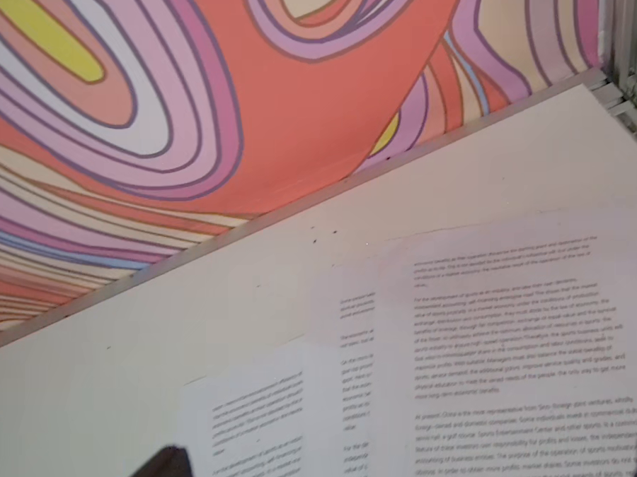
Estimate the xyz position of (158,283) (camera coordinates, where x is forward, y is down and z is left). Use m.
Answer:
(0.521, 0.039, 0.153)

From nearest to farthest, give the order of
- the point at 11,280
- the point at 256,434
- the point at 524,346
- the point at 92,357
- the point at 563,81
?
the point at 524,346 < the point at 256,434 < the point at 563,81 < the point at 92,357 < the point at 11,280

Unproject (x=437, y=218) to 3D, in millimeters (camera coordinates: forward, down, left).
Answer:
(412, -17, -107)

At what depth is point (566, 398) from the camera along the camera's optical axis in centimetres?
29.2

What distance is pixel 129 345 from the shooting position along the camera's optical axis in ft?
1.617

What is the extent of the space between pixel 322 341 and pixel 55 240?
11.85 inches

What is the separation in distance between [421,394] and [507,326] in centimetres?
7.7

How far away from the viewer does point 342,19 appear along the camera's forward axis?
0.395 m

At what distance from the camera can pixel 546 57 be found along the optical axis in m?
0.434

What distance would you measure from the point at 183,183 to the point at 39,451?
24.3cm

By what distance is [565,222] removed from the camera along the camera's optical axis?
1.160 feet

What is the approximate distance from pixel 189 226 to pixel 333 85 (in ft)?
0.700

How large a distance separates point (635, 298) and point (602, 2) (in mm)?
274

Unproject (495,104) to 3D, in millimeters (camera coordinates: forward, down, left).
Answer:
(467, -132, -186)

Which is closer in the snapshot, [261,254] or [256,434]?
[256,434]

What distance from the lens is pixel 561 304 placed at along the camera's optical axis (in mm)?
323

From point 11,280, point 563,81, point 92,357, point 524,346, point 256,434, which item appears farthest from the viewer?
point 11,280

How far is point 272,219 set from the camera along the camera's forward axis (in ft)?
1.721

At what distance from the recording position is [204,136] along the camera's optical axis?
0.464 metres

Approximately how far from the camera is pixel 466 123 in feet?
1.571

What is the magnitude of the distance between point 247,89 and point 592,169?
31.0cm

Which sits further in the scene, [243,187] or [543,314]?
[243,187]

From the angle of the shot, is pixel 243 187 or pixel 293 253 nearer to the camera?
pixel 293 253
